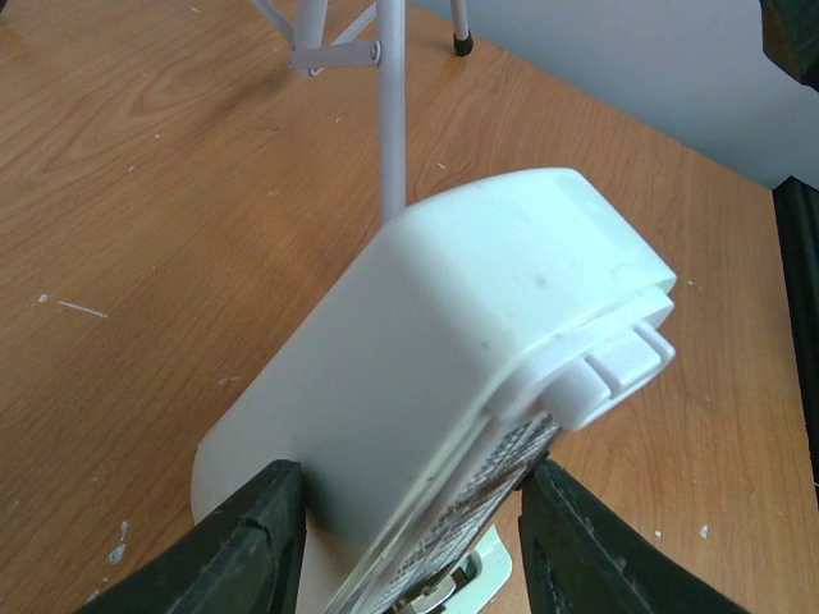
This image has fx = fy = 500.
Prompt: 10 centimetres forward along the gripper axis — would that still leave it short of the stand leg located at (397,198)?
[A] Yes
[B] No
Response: A

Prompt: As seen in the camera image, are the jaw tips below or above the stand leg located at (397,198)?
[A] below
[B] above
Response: A

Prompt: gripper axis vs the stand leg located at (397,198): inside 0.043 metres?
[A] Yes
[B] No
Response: A

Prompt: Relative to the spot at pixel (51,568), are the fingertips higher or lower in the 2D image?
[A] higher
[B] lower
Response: A

